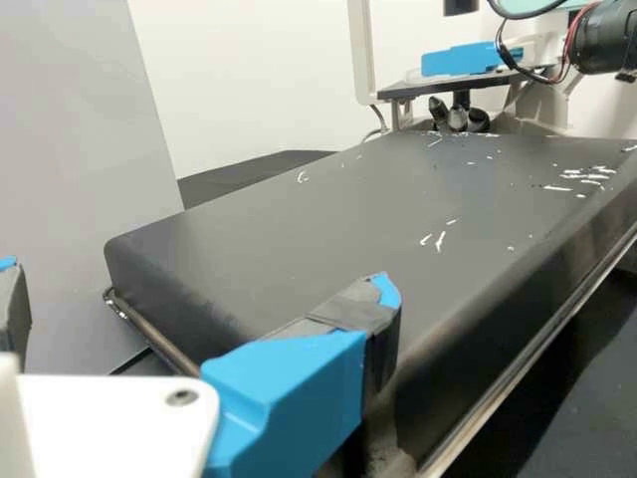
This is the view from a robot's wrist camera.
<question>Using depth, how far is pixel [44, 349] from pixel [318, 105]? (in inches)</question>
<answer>Straight line: 38.7 in.</answer>
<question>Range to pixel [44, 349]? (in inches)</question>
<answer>Roughly 12.9 in.</answer>
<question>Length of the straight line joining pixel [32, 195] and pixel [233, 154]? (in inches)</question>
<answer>The distance is about 35.5 in.</answer>
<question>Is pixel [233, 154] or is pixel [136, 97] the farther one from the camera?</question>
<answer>Pixel [233, 154], it's more distant.</answer>
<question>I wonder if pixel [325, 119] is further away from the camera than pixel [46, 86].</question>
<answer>Yes</answer>
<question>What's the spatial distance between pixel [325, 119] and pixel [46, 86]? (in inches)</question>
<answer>I get 36.5 in.</answer>
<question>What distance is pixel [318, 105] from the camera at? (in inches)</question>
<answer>About 46.7 in from the camera.</answer>
